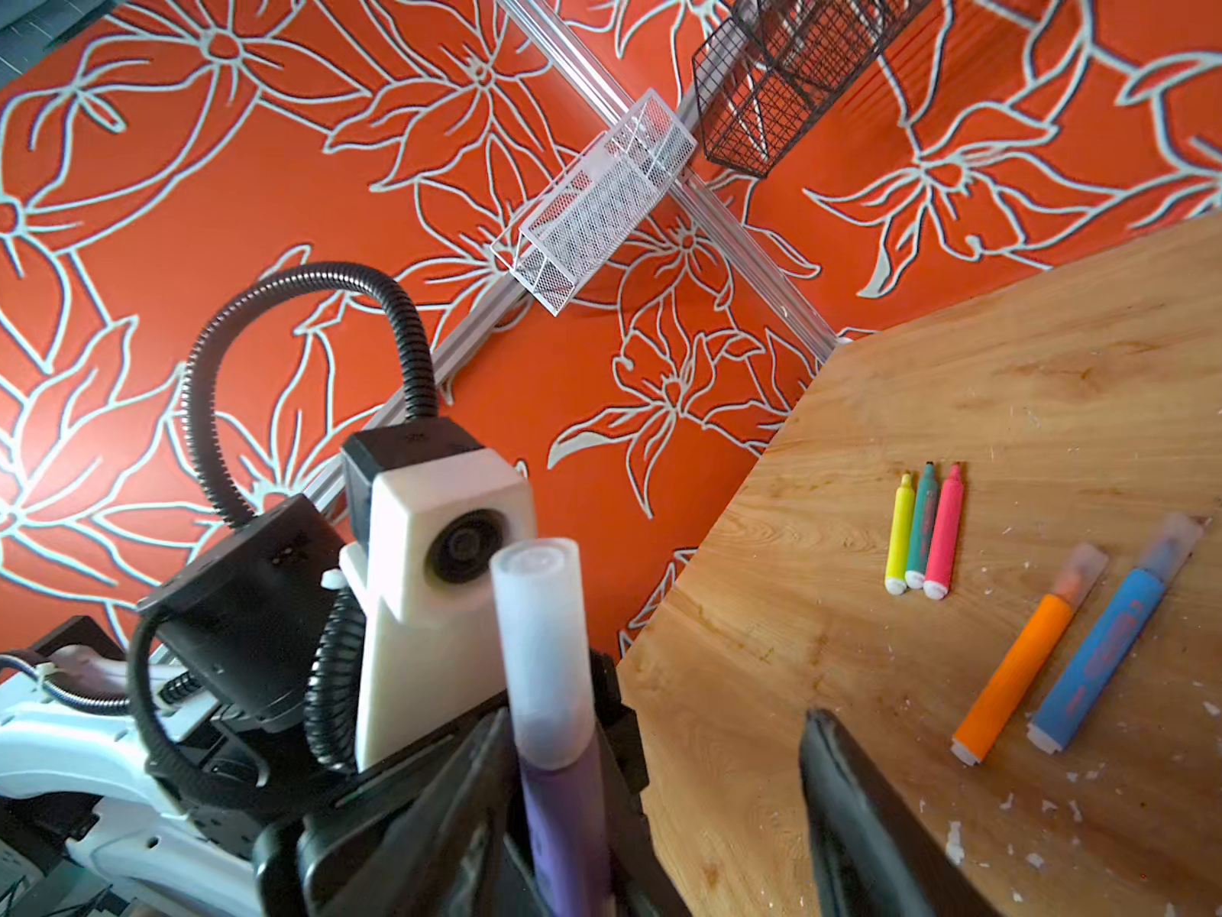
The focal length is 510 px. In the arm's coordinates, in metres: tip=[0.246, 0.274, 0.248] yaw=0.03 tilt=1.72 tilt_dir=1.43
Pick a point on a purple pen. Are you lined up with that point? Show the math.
Purple pen: pixel (561, 818)
Spot straight below the gripper: (652, 736)
Error right in the picture ≈ -0.020 m
Error up in the picture ≈ -0.003 m
Picture right, in the arm's axes = (cos(yaw), sin(yaw)) = (cos(0.03), sin(0.03)) = (1.000, 0.030)
Picture up, in the arm's axes = (-sin(yaw), cos(yaw)) = (-0.030, 1.000)
Move = error right * picture right + error up * picture up = -0.020 * (1.000, 0.030) + (-0.003) * (-0.030, 1.000) = (-0.020, -0.004) m
Goal = tip + move = (0.246, 0.274) + (-0.020, -0.004) = (0.226, 0.270) m
Length of the move = sqrt((-0.020)^2 + (-0.004)^2) = 0.02040 m
Lined up (within 0.02 m)? 0.02040 >= 0.02, so no
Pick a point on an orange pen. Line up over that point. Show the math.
Orange pen: pixel (1013, 675)
Spot straight below the gripper: (652, 736)
Error right in the picture ≈ 0.057 m
Error up in the picture ≈ 0.159 m
Picture right, in the arm's axes = (cos(yaw), sin(yaw)) = (cos(0.03), sin(0.03)) = (1.000, 0.030)
Picture up, in the arm's axes = (-sin(yaw), cos(yaw)) = (-0.030, 1.000)
Move = error right * picture right + error up * picture up = 0.057 * (1.000, 0.030) + 0.159 * (-0.030, 1.000) = (0.052, 0.161) m
Goal = tip + move = (0.246, 0.274) + (0.052, 0.161) = (0.298, 0.435) m
Length of the move = sqrt(0.052^2 + 0.161^2) = 0.169 m
Lined up to begin with (within 0.02 m)? 0.169 >= 0.02, so no
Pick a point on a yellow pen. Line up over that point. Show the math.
Yellow pen: pixel (901, 532)
Spot straight below the gripper: (652, 736)
Error right in the picture ≈ 0.072 m
Error up in the picture ≈ 0.304 m
Picture right, in the arm's axes = (cos(yaw), sin(yaw)) = (cos(0.03), sin(0.03)) = (1.000, 0.030)
Picture up, in the arm's axes = (-sin(yaw), cos(yaw)) = (-0.030, 1.000)
Move = error right * picture right + error up * picture up = 0.072 * (1.000, 0.030) + 0.304 * (-0.030, 1.000) = (0.063, 0.306) m
Goal = tip + move = (0.246, 0.274) + (0.063, 0.306) = (0.309, 0.580) m
Length of the move = sqrt(0.063^2 + 0.306^2) = 0.312 m
Lined up to begin with (within 0.02 m)? 0.312 >= 0.02, so no
